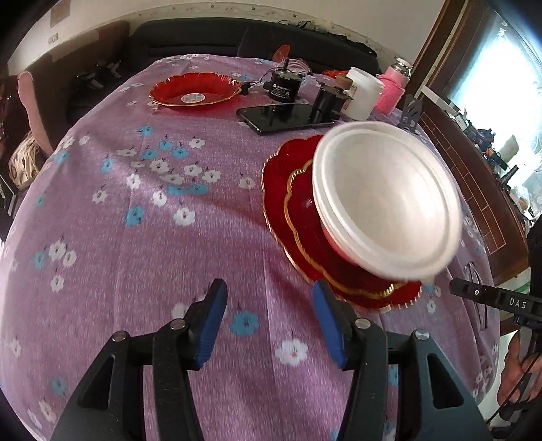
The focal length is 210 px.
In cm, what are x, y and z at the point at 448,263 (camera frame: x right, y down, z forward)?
(14.0, 2.7, 11.8)

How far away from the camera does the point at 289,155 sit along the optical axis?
0.20m

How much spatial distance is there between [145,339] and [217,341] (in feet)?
0.27

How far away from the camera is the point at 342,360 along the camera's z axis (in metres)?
0.06

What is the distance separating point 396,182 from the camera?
176mm

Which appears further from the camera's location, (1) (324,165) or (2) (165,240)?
(2) (165,240)

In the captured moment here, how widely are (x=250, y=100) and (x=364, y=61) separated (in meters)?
1.31

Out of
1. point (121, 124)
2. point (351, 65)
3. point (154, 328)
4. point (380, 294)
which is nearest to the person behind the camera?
point (154, 328)

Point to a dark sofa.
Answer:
(210, 34)

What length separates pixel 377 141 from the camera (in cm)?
16.7

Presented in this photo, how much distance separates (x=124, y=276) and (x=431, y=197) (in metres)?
0.29

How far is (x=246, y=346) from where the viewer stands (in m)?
0.14

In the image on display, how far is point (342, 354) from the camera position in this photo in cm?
6.3

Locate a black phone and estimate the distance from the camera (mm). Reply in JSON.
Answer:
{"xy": [285, 115], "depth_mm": 300}

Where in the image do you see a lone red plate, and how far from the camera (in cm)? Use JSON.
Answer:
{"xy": [195, 90], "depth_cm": 31.3}

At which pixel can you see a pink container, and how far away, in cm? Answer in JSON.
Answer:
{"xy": [393, 93], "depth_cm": 40.4}

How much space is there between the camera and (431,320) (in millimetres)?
186

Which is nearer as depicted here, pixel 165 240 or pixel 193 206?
pixel 165 240

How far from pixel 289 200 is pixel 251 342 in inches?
4.91

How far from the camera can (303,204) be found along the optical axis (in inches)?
7.60

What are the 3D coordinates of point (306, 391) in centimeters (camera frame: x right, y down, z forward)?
(2.9, 13.2, 12.8)

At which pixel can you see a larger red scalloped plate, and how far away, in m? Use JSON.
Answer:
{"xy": [274, 180], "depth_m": 0.181}

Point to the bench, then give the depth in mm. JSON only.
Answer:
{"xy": [142, 237], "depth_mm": 164}
